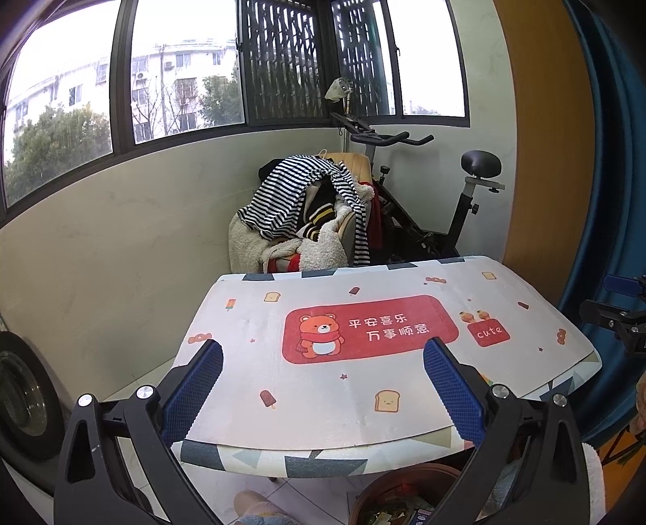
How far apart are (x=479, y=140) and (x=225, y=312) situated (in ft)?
4.666

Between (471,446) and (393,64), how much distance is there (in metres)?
1.924

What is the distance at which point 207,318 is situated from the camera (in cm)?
58.2

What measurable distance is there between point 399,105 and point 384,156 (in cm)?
40.1

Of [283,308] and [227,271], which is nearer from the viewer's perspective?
[283,308]

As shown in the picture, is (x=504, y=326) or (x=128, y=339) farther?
(x=128, y=339)

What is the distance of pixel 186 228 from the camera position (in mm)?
1018

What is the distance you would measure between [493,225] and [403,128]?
2.559ft

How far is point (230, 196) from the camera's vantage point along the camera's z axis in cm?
113.8

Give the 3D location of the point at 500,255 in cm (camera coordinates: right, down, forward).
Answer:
(105.1, -7.5, 117.8)

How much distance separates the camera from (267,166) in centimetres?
111.3

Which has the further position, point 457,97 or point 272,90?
point 272,90

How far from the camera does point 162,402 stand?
0.207 ft

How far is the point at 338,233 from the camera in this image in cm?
87.2

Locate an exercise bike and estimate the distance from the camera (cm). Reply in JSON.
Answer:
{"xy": [460, 219], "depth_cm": 104.8}

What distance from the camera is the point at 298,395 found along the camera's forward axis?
1.263 ft

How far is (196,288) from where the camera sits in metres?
1.131

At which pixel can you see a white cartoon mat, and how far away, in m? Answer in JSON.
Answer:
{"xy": [363, 404], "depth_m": 0.359}

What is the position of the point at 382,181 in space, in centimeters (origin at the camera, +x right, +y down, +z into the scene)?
(33.5, -47.7, 127.1)

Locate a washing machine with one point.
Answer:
[20, 396]

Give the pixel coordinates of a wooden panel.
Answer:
(553, 141)
